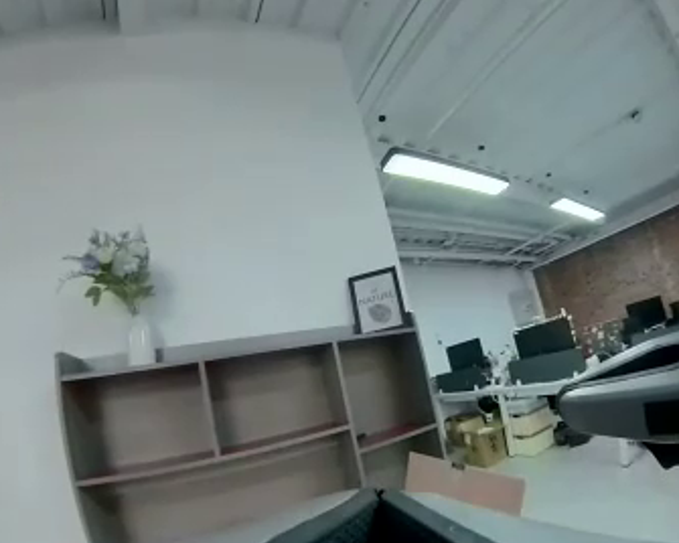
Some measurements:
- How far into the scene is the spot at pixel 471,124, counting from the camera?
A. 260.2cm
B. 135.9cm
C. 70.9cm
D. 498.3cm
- A.
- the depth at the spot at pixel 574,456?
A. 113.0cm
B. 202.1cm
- B.
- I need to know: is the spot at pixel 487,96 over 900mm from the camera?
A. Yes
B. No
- A.
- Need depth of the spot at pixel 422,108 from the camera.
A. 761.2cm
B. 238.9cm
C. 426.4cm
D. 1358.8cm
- B.
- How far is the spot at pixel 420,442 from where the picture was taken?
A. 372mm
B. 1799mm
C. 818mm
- C.
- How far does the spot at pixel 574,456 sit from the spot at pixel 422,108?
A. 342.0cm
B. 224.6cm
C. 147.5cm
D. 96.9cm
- A.
